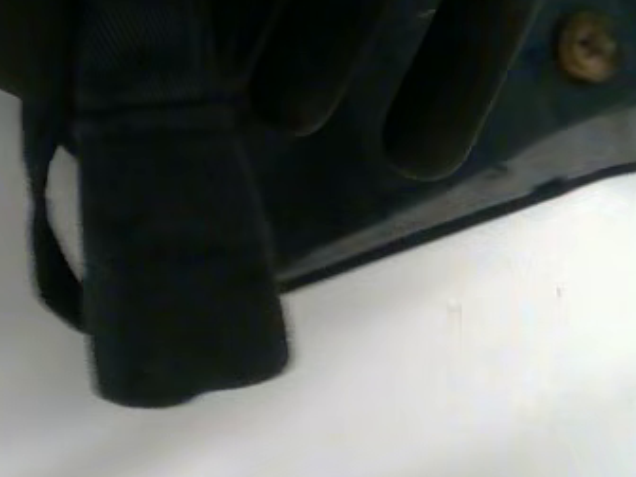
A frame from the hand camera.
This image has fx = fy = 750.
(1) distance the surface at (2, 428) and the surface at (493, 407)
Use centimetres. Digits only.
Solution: 11.6
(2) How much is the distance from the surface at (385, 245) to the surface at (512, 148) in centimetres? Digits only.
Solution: 4.2
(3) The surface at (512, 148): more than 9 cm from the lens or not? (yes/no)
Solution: yes
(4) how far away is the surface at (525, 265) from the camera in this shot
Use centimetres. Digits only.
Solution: 20.3
